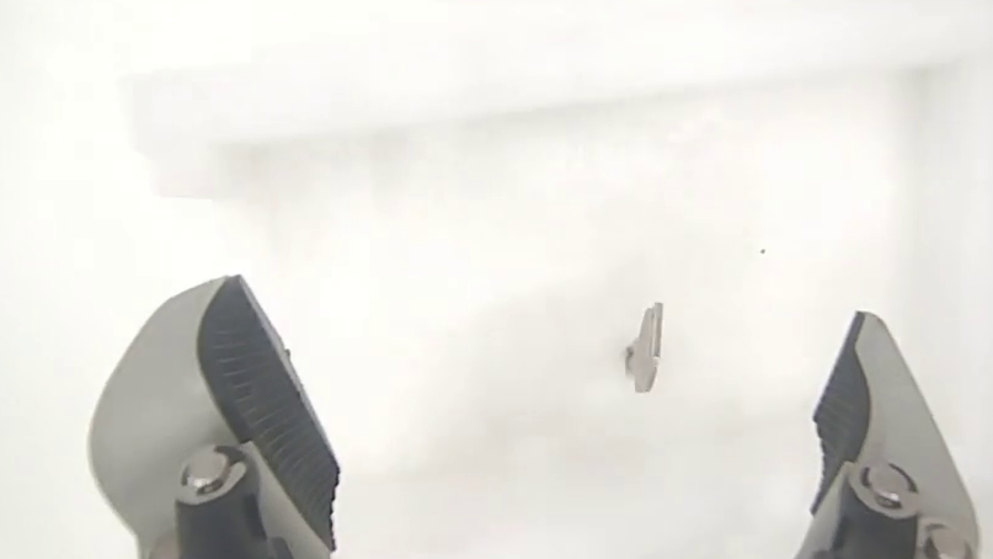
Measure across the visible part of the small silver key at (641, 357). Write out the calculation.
True size ≈ 2.9 cm
Endpoints: (638, 391), (647, 308)
Apparent size = sqrt((647 - 638)^2 + (391 - 308)^2) = 83 px
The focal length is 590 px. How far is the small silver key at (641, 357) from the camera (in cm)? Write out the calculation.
Depth = focal length * true size / apparent size = 590 * 2.9 / 83 = 20.6 cm
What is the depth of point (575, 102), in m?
0.189
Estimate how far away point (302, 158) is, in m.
0.189
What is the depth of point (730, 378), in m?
0.206
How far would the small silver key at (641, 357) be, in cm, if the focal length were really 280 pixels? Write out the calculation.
Depth = focal length * true size / apparent size = 280 * 2.9 / 83 = 9.8 cm
